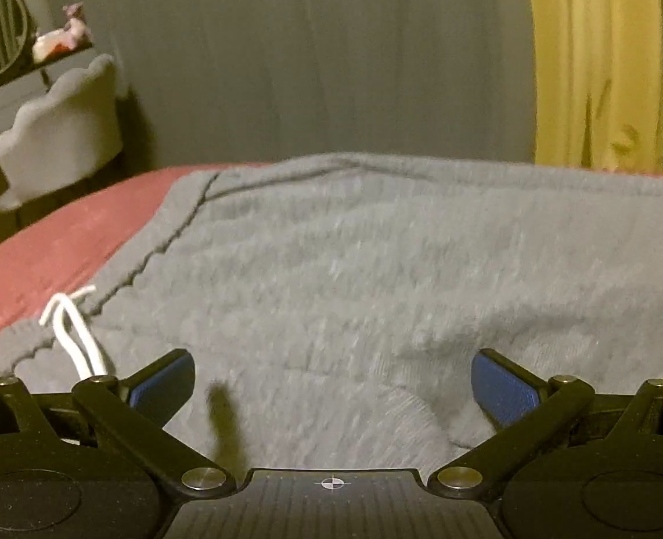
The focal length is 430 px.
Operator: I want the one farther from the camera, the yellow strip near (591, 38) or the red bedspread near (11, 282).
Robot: yellow strip
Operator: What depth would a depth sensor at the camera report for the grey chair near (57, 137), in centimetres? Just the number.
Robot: 111
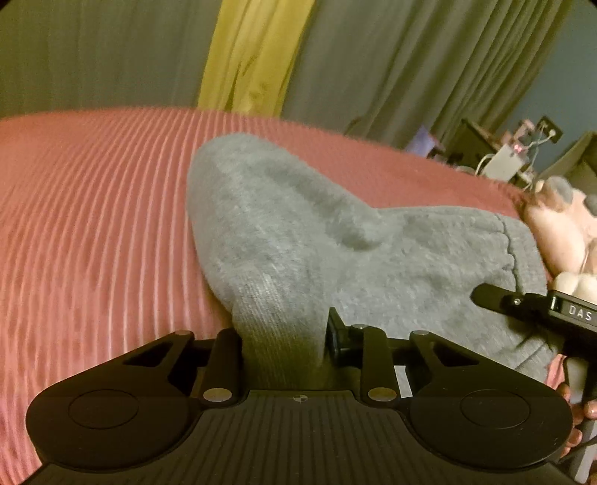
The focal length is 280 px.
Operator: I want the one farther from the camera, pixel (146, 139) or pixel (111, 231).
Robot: pixel (146, 139)
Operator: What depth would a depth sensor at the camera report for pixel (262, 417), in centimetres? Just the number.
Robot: 5
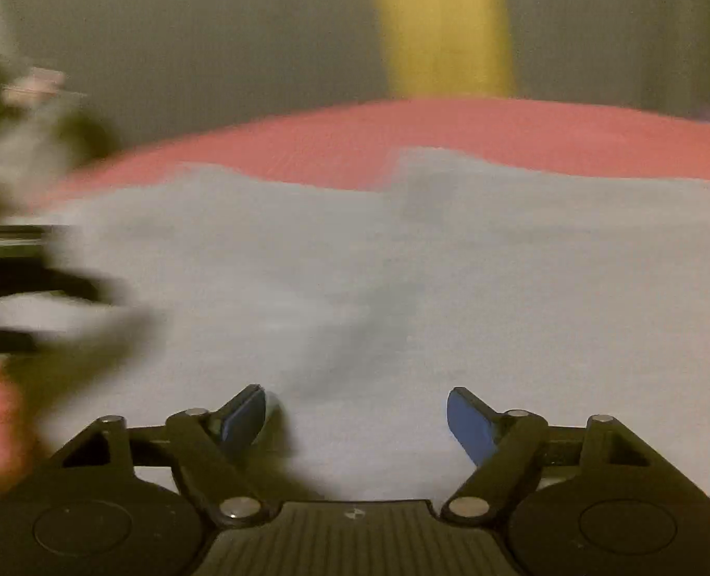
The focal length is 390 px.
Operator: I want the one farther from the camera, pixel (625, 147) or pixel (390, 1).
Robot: pixel (390, 1)
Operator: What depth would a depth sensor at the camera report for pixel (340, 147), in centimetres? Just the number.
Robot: 32
